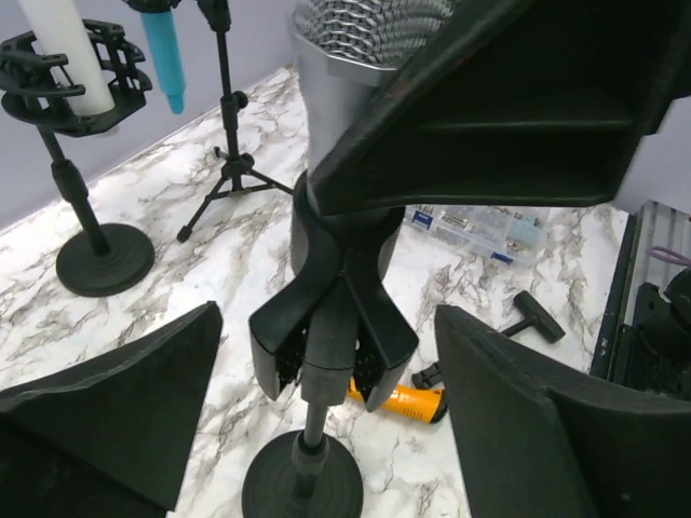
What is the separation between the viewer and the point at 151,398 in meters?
0.098

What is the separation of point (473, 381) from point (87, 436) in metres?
0.088

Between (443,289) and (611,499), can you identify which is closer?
(611,499)

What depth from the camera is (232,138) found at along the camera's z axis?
54.1cm

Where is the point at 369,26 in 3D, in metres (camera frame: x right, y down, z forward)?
(0.005, -0.056, 0.099)

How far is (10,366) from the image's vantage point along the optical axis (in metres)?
0.431

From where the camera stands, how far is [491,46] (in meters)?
0.091

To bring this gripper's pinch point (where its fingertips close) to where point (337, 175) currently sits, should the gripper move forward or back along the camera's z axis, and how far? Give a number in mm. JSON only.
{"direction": "back", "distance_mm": 35}

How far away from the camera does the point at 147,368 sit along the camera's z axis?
0.096 meters

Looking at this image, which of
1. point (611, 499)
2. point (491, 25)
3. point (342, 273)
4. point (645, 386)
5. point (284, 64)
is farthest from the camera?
point (284, 64)

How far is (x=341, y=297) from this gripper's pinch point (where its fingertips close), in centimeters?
1.6

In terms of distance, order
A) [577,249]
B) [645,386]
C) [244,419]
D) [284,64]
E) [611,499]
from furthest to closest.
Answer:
1. [284,64]
2. [577,249]
3. [645,386]
4. [244,419]
5. [611,499]

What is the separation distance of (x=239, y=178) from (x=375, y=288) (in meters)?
0.499

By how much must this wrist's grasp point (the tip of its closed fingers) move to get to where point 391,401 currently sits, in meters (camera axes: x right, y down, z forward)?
(0.050, 0.122, 0.283)

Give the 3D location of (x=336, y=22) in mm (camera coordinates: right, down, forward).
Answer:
(-3, -58, 100)

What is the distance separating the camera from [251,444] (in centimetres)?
41.0

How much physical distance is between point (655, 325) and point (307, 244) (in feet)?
1.784

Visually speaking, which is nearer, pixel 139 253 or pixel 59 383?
pixel 59 383

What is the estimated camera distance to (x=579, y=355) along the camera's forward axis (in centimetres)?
51.6

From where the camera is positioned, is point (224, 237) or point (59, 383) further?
point (224, 237)

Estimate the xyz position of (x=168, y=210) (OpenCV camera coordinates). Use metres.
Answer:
(-0.252, -0.075, 0.593)

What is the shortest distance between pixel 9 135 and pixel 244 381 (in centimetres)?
41.6

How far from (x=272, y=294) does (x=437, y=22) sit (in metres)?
0.449

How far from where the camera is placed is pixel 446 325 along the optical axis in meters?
0.139

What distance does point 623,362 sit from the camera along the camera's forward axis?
511 mm

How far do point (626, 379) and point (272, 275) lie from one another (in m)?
0.444

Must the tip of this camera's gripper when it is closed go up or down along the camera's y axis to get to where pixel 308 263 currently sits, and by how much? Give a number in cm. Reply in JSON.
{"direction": "up", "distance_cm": 1.9}
